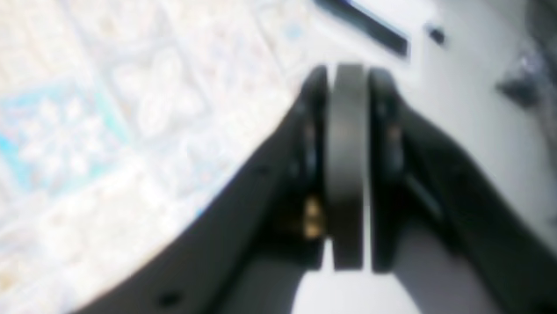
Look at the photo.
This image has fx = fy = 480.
the spot at x=40, y=250/the spot at x=202, y=284 closer to camera: spot at x=202, y=284
the spot at x=531, y=56 depth estimate (m): 0.981
dist the spot at x=40, y=250 to the spot at x=24, y=255 (m): 0.011
